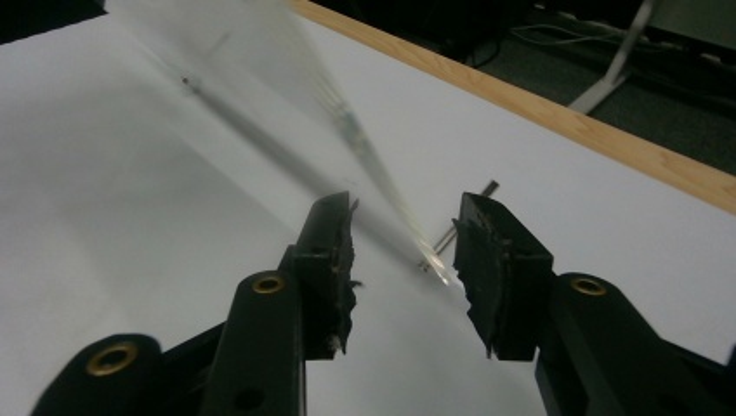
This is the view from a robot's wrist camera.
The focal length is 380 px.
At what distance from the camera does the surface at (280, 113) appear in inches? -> 13.8
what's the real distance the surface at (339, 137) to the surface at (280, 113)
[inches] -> 2.7
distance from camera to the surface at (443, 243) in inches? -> 10.0
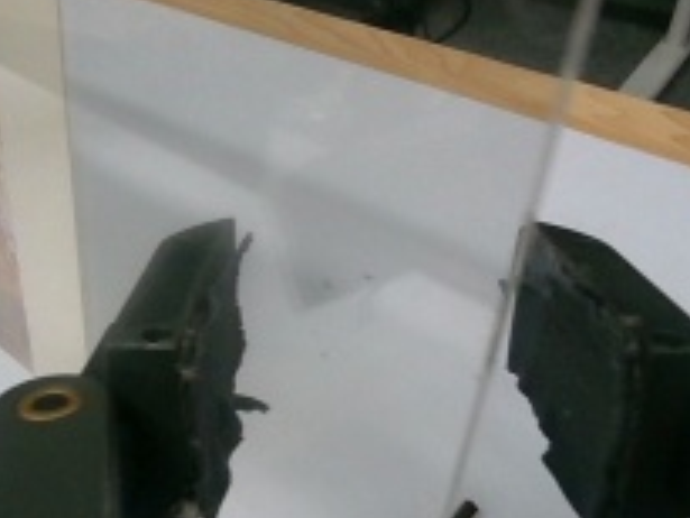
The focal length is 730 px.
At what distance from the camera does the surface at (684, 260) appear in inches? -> 11.1
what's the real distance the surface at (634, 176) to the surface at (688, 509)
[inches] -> 10.4
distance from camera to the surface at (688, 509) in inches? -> 2.9
